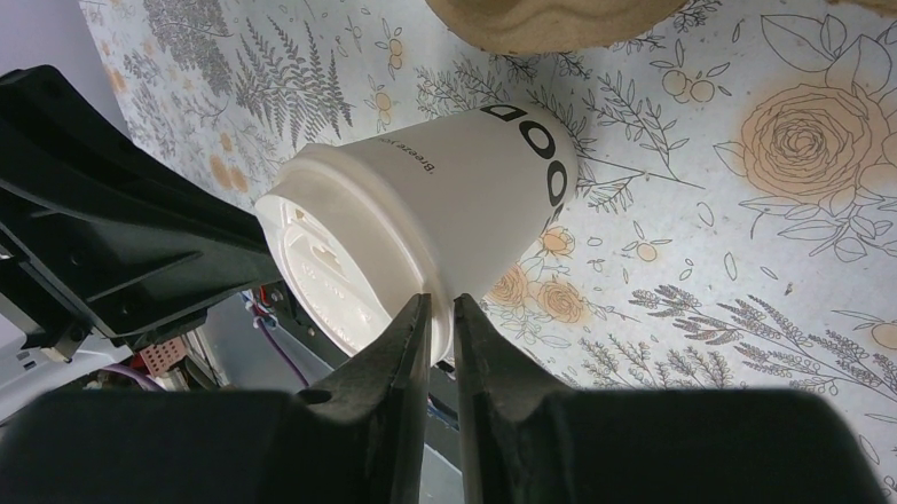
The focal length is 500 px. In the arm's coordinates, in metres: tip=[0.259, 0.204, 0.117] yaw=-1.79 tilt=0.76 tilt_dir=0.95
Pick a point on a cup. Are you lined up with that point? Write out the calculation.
Cup: at (404, 212)
Spot straight below the gripper: (477, 268)
Gap right in the picture ≈ -0.015 m
Gap up in the picture ≈ 0.022 m
Picture right, in the arm's axes = (cos(yaw), sin(yaw)) = (cos(-1.79), sin(-1.79)) = (-0.217, -0.976)
Picture up, in the arm's axes = (-sin(yaw), cos(yaw)) = (0.976, -0.217)
Move = gap right × picture right + gap up × picture up = -0.015 × (-0.217, -0.976) + 0.022 × (0.976, -0.217) = (0.025, 0.010) m
Goal = tip + move = (0.259, 0.204) + (0.025, 0.010) = (0.284, 0.214) m
Length of the move = √(0.025² + 0.010²) = 0.027 m
Lined up (within 0.02 m)? 0.027 ≥ 0.02, so no
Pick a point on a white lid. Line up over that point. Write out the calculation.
White lid: at (353, 266)
Spot straight below the gripper: (477, 268)
Gap right in the picture ≈ -0.021 m
Gap up in the picture ≈ 0.009 m
Picture right, in the arm's axes = (cos(yaw), sin(yaw)) = (cos(-1.79), sin(-1.79)) = (-0.217, -0.976)
Picture up, in the arm's axes = (-sin(yaw), cos(yaw)) = (0.976, -0.217)
Move = gap right × picture right + gap up × picture up = -0.021 × (-0.217, -0.976) + 0.009 × (0.976, -0.217) = (0.013, 0.019) m
Goal = tip + move = (0.259, 0.204) + (0.013, 0.019) = (0.272, 0.223) m
Length of the move = √(0.013² + 0.019²) = 0.023 m
Already lined up (within 0.02 m)? 0.023 ≥ 0.02, so no
